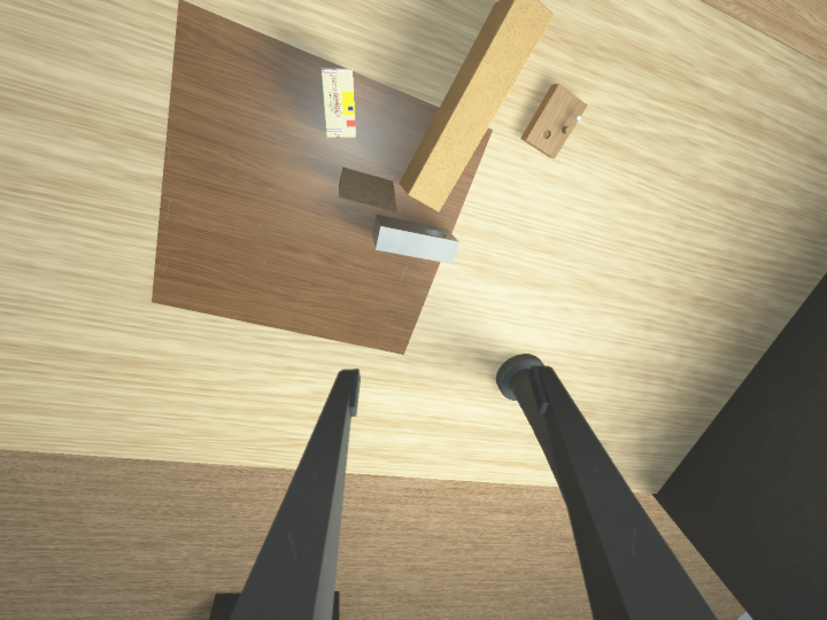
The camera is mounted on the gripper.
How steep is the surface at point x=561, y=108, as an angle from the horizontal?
0 degrees
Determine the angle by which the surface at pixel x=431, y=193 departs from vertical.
90 degrees
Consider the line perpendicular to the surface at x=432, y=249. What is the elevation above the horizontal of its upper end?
90 degrees
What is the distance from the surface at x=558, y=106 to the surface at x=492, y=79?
13 cm
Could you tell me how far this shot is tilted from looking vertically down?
29 degrees
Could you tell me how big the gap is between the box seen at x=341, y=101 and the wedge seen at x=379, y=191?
4 cm
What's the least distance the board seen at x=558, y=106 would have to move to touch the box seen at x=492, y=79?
7 cm
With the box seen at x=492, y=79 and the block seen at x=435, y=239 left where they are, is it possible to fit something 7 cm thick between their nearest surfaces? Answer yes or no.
No
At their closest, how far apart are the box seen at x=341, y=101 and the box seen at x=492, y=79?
8 cm
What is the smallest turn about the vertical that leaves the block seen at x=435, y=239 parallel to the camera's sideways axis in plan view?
14 degrees
